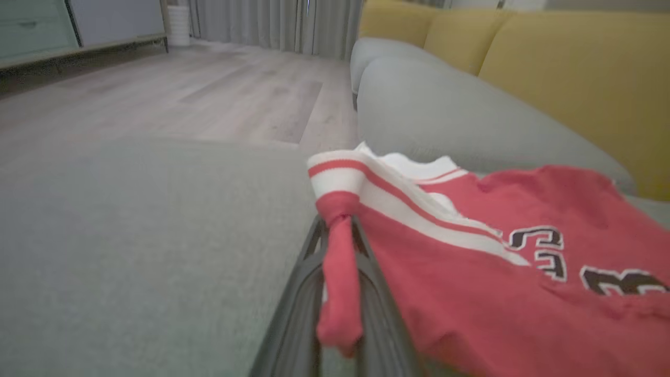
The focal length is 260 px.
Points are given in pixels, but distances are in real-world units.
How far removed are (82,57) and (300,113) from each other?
73.29 inches

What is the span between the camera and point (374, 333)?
0.199ft

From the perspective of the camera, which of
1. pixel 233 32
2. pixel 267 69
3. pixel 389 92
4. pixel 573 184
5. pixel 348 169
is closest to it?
pixel 348 169

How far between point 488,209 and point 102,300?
0.299m

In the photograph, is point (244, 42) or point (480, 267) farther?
point (244, 42)

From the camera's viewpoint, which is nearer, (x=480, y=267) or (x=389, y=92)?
(x=480, y=267)

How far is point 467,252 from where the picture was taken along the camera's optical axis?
14.4 centimetres

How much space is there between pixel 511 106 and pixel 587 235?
2.196ft

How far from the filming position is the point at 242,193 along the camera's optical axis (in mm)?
232

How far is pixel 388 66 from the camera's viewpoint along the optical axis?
1075mm

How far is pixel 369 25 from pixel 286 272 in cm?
272.0

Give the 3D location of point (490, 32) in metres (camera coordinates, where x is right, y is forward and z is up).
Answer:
(0.808, 1.289, 0.867)

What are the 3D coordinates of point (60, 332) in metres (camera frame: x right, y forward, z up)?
(-0.141, 0.123, -0.068)

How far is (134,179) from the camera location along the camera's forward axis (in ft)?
0.784

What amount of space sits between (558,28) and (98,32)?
8.100ft

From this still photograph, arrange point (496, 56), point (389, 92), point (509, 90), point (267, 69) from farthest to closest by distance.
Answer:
1. point (267, 69)
2. point (496, 56)
3. point (509, 90)
4. point (389, 92)

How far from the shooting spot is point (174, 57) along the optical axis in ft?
7.105

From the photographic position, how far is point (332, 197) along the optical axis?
93 millimetres

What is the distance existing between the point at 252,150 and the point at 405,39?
2532mm

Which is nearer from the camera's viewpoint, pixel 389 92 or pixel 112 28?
pixel 389 92

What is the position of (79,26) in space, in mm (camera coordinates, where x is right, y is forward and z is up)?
(-1522, 1422, 1032)

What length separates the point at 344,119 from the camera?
1.491 metres

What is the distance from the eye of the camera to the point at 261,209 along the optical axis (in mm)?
216
